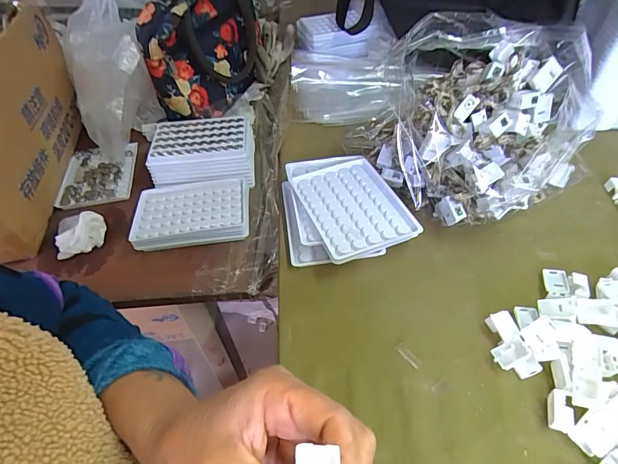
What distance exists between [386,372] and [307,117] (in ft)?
1.234

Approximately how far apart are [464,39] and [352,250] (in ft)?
0.854

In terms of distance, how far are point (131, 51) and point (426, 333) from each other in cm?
48.8

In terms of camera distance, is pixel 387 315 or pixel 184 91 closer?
pixel 387 315

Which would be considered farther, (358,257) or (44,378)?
(358,257)

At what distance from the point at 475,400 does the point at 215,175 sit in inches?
15.28

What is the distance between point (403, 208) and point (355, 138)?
138 millimetres

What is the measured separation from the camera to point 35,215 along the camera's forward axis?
0.474m

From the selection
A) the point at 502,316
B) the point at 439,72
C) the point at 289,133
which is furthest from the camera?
the point at 289,133

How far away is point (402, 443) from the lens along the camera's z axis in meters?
0.263

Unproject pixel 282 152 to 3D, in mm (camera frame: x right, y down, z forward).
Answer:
(-34, -104, 519)

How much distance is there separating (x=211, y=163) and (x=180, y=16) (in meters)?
0.202

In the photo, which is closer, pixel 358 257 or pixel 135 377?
pixel 135 377

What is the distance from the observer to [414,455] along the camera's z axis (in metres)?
0.256

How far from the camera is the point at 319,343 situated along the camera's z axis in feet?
1.056

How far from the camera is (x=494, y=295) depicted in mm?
339

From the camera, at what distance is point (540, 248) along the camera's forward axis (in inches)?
14.59

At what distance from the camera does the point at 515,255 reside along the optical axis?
368 millimetres

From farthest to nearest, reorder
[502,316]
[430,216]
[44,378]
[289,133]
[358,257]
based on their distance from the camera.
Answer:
[289,133]
[430,216]
[358,257]
[502,316]
[44,378]

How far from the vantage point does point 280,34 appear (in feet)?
2.370

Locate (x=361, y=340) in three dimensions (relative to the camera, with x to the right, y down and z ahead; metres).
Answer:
(0.045, 0.091, 0.318)

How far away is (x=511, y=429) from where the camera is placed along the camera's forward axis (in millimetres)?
260

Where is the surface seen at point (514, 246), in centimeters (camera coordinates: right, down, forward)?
(20.8, 1.5, 37.6)
